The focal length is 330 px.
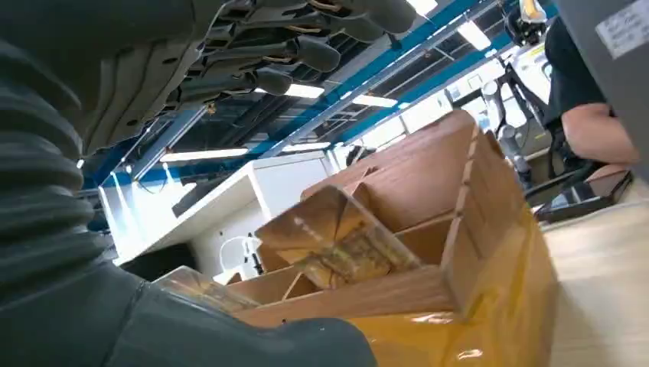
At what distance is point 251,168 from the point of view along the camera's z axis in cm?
56.9

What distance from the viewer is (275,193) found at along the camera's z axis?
577 millimetres

